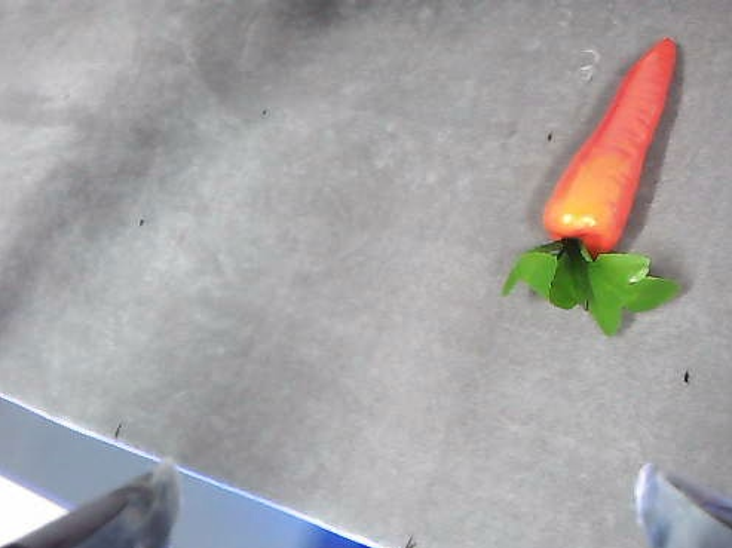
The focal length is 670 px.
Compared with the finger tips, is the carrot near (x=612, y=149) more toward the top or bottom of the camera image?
top
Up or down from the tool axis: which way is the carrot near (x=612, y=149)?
up
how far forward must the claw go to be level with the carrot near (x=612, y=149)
roughly 255 mm
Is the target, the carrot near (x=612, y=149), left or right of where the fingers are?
right
